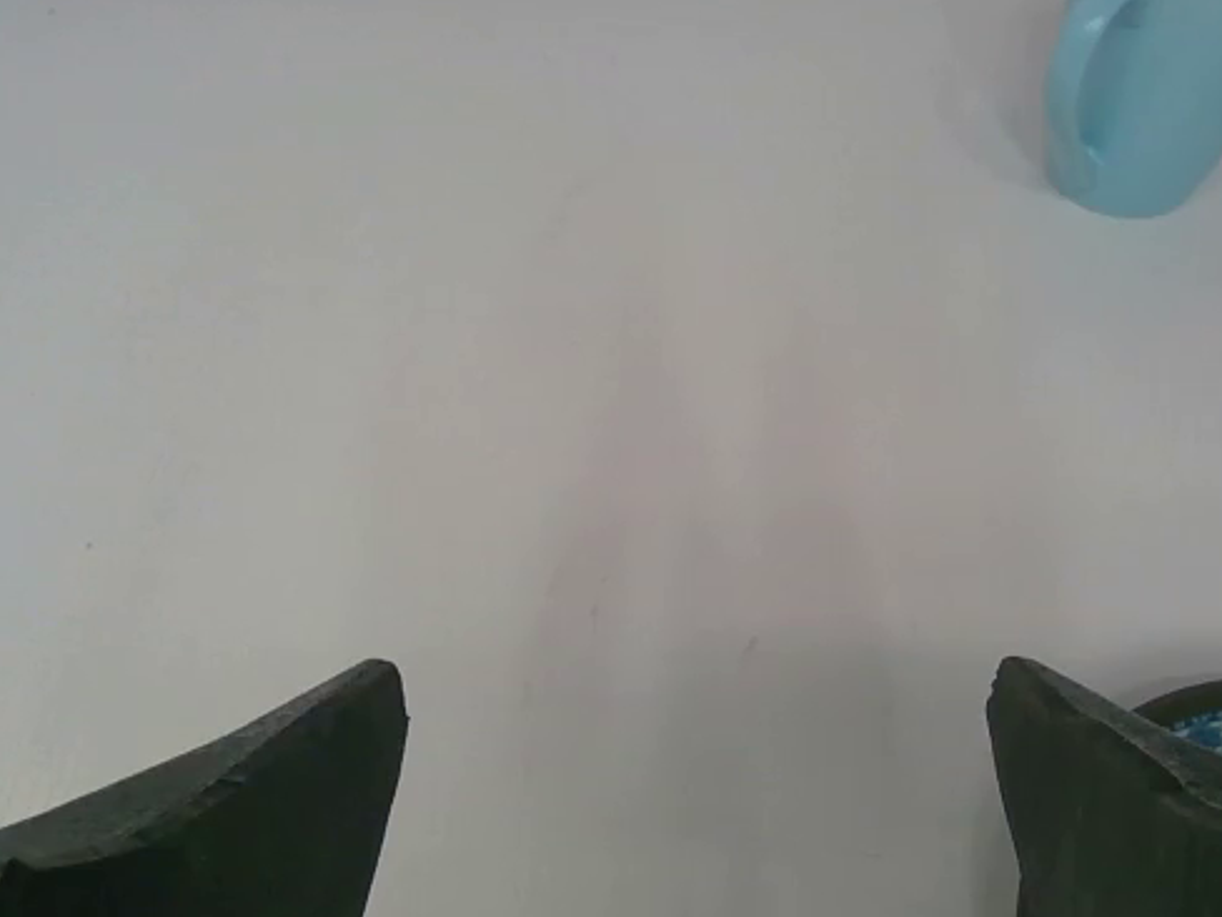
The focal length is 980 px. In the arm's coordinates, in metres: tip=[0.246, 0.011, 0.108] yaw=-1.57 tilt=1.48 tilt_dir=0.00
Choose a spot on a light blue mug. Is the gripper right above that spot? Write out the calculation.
Light blue mug: at (1168, 53)
Spot straight below the gripper: (707, 877)
Offset right in the image ≈ 0.159 m
Offset up in the image ≈ 0.255 m
Image right, in the arm's axes = (cos(yaw), sin(yaw)) = (cos(-1.57), sin(-1.57)) = (0.001, -1.000)
Image up, in the arm's axes = (-sin(yaw), cos(yaw)) = (1.000, 0.001)
Move = offset right × image right + offset up × image up = 0.159 × (0.001, -1.000) + 0.255 × (1.000, 0.001) = (0.255, -0.159) m
Goal = tip + move = (0.246, 0.011) + (0.255, -0.159) = (0.501, -0.148) m
Length of the move = √(0.255² + (-0.159)²) = 0.301 m
Lined up (within 0.02 m)? 0.301 ≥ 0.02, so no
